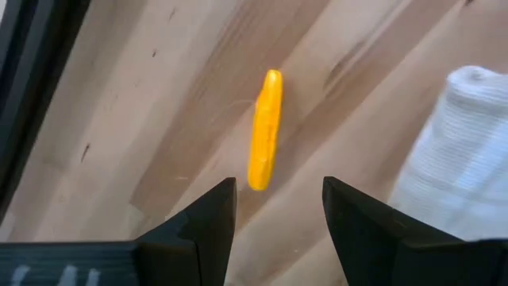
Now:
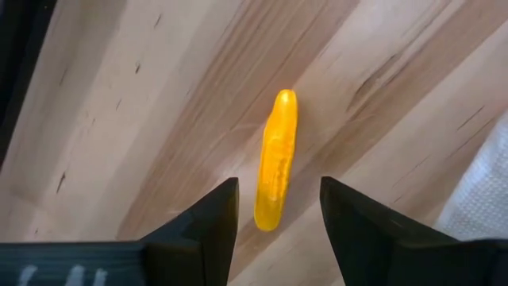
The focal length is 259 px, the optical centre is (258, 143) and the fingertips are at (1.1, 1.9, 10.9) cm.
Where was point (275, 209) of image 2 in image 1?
[265, 169]
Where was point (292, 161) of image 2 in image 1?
[279, 128]
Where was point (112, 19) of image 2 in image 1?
[135, 15]
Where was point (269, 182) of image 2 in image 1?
[260, 146]
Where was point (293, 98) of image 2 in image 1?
[279, 76]
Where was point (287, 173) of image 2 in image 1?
[275, 138]
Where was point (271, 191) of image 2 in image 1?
[261, 154]
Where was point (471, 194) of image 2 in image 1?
[418, 152]
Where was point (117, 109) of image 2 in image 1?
[136, 87]
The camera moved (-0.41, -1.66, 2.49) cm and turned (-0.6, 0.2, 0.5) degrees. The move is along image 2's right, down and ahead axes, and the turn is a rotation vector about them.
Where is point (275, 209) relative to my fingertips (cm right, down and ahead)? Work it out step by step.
In image 1: (265, 169)
Lens distortion: small
With the camera's turn undone = (265, 169) rotated by (0.6, -0.2, -0.5) degrees = (264, 166)
Shift in y = 166 − 209 = -43 px
Pixels from centre = 166 − 143 = 23 px
Depth = (focal length × move down − pixels from centre × move ahead) / shift = (259 × (-1.66) − 23 × 2.49) / (-43) = (-429.94 − 57.27) / (-43) = -487.21 / (-43) = 11.3 cm
Right of the camera = (x − centre x) × depth / focal length = (275 − 258) × 11.3 / 259 = 0.7 cm
Down from the camera = (y − centre y) × depth / focal length = (209 − 143) × 11.3 / 259 = 2.9 cm
From the fingertips = (right, down, depth) − fingertips = (0.7, 2.9, 11.3) − (1.1, 1.9, 10.9) = (-0.4, 1.0, 0.4) cm
Would the fingertips close on that exact spot? maybe
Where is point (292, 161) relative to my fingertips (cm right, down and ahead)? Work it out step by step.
In image 1: (279, 128)
Lens distortion: small
With the camera's turn undone = (279, 128) rotated by (0.6, -0.2, -0.5) degrees = (278, 125)
Shift in y = 125 − 161 = -36 px
Pixels from centre = 125 − 143 = -18 px
Depth = (focal length × move down − pixels from centre × move ahead) / shift = (259 × (-1.66) − (-18) × 2.49) / (-36) = (-429.94 − (-44.82)) / (-36) = -385.12 / (-36) = 10.7 cm
Right of the camera = (x − centre x) × depth / focal length = (292 − 258) × 10.7 / 259 = 1.4 cm
Down from the camera = (y − centre y) × depth / focal length = (161 − 143) × 10.7 / 259 = 0.7 cm
From the fingertips = (right, down, depth) − fingertips = (1.4, 0.7, 10.7) − (1.1, 1.9, 10.9) = (0.3, -1.2, -0.2) cm
Would the fingertips close on that exact spot? maybe
